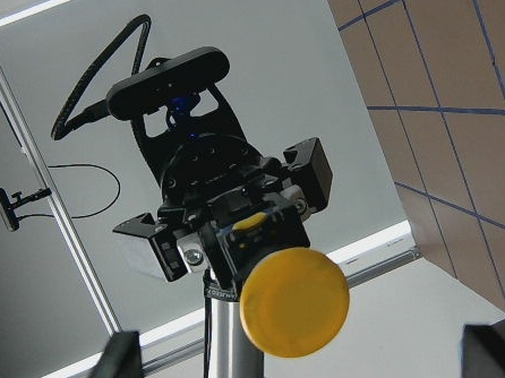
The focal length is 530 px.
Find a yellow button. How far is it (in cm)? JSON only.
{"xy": [294, 298], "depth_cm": 18.1}
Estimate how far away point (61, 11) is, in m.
2.39
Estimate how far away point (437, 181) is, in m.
1.24
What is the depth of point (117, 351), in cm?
13.2
